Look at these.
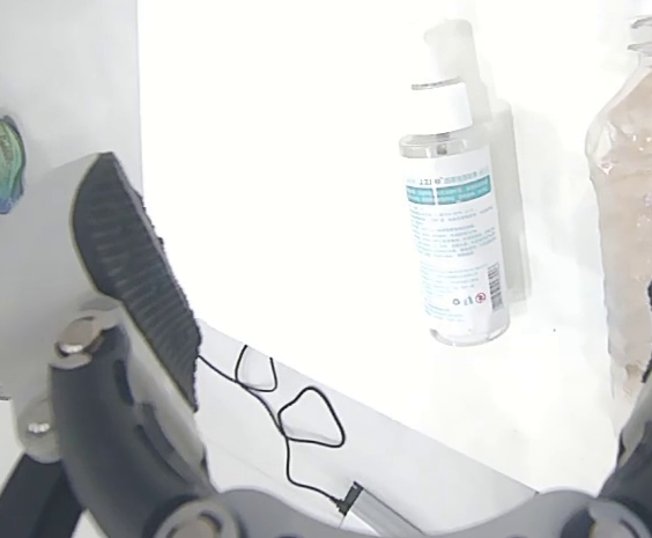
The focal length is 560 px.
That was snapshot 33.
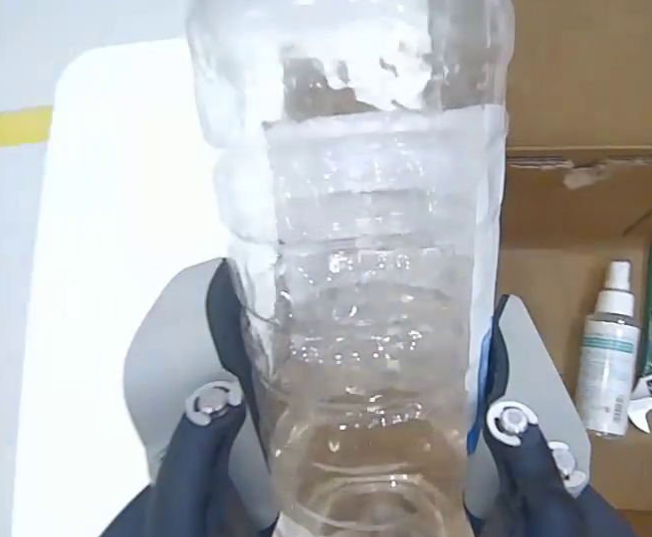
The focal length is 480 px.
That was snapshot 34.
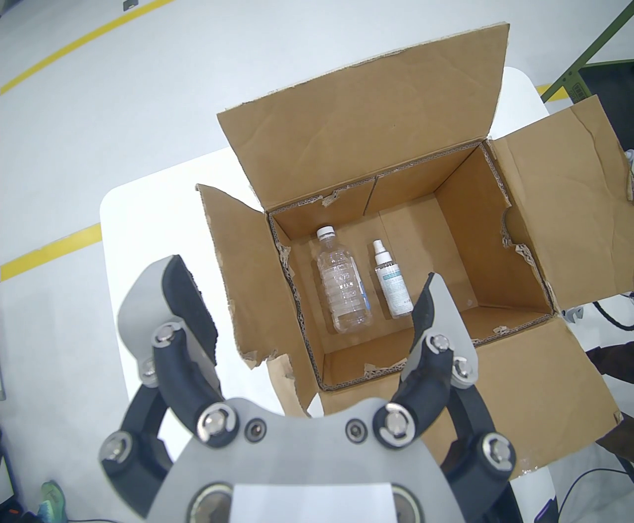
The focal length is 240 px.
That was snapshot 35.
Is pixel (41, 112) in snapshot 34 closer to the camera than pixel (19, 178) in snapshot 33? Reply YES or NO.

YES

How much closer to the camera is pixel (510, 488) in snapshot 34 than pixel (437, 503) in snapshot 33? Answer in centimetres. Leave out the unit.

119.1

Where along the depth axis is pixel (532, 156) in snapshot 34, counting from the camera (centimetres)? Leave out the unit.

24.6

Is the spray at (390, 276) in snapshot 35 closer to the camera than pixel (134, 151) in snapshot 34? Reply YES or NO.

YES

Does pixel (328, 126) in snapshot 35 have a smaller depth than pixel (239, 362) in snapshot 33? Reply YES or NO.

YES

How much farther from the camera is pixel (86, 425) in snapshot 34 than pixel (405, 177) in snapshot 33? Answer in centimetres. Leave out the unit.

23.4

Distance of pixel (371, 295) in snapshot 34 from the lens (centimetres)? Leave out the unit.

9.0

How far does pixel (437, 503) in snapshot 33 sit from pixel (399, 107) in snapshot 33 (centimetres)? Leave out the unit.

118.7

